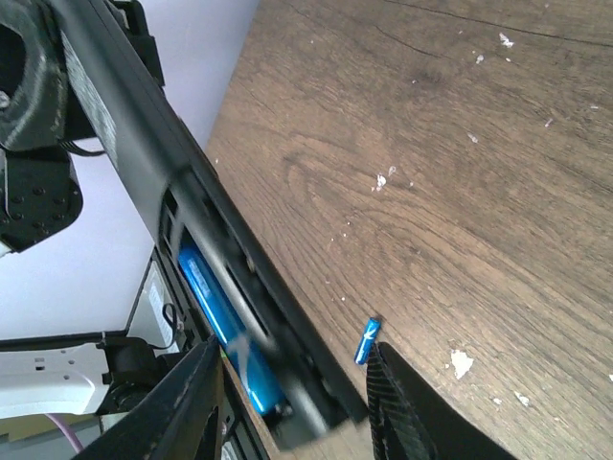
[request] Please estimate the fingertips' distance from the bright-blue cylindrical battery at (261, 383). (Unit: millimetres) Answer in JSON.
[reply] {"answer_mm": 24}
